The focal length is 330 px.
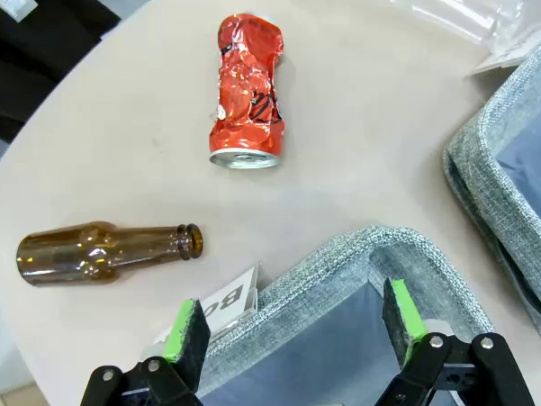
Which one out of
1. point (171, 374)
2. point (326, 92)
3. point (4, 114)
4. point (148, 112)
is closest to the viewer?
point (171, 374)

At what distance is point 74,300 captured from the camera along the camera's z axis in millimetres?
285

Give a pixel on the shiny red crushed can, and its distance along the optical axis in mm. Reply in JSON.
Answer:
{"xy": [247, 93], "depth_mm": 229}

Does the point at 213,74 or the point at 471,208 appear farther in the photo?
the point at 213,74

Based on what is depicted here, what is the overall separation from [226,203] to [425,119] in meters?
0.179

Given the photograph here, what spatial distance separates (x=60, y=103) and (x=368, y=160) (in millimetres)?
344

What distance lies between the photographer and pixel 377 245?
171mm

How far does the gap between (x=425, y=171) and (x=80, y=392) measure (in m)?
0.411

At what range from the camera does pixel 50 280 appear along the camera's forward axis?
0.240 metres

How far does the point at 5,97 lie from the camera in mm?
481

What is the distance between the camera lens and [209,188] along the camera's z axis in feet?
0.882

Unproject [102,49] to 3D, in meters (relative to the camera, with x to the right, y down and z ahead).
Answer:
(-0.196, -0.179, 0.315)

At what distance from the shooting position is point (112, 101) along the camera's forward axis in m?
0.301

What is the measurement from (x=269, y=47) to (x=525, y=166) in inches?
9.23

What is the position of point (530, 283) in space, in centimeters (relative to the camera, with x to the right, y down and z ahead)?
(17.6, 5.3, 16.5)

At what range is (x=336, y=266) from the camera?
0.550ft

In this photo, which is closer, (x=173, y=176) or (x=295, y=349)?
(x=295, y=349)

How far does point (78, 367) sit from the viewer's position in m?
0.277
